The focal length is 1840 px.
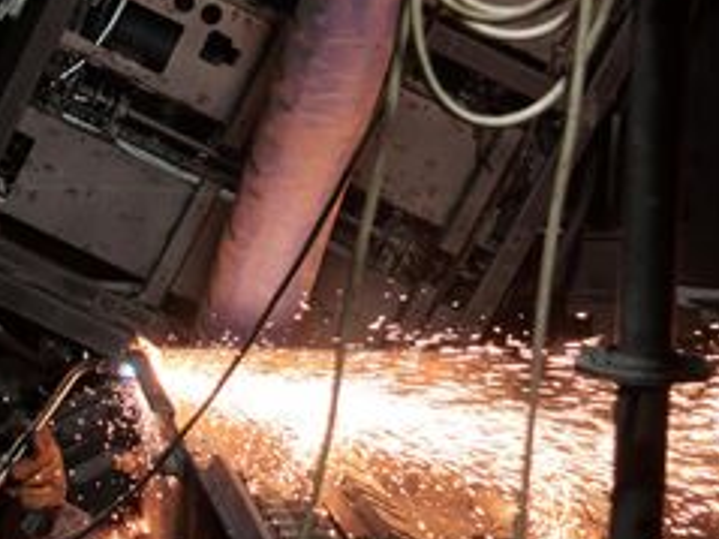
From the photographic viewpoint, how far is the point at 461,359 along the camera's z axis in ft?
24.4

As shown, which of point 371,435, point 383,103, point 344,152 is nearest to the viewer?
point 383,103

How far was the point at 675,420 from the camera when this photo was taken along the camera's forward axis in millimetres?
6698

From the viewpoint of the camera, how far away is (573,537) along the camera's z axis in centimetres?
455

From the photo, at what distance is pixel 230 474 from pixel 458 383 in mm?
2946

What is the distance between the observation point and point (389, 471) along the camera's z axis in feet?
15.7

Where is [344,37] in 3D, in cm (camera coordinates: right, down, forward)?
(-5, -80, 642)

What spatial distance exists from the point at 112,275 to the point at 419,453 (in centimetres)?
273

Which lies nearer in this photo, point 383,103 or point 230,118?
point 383,103

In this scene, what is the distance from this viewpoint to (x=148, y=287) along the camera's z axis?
753 cm

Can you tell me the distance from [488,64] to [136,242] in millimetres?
1574

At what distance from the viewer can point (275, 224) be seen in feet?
22.4

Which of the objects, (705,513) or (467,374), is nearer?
(705,513)

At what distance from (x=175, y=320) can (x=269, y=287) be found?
76 cm

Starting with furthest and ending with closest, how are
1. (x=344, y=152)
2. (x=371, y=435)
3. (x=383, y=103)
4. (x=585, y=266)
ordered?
(x=585, y=266) > (x=344, y=152) > (x=371, y=435) > (x=383, y=103)

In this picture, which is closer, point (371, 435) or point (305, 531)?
point (305, 531)

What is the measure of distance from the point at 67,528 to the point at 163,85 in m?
2.91

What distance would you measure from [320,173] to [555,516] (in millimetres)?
2304

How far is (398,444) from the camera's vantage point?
536 centimetres

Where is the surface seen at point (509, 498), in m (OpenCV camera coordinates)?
(0.38, 0.58, 4.70)

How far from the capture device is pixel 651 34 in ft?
8.01

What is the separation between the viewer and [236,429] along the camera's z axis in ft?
16.6

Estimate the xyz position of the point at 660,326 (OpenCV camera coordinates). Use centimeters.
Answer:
(40, 8, 250)
